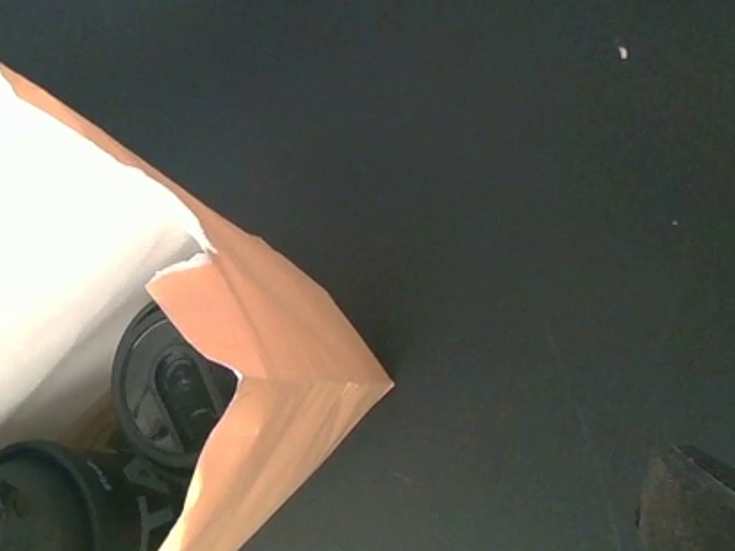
- estimated depth of the surface at column 84, row 489 (mm): 304
- foreground pick, the surface at column 714, row 243 vs the surface at column 29, row 498: surface at column 29, row 498
- the surface at column 691, row 223 camera range (mm): 400
- farther target (the surface at column 218, row 118, the surface at column 461, row 518): surface at column 218, row 118
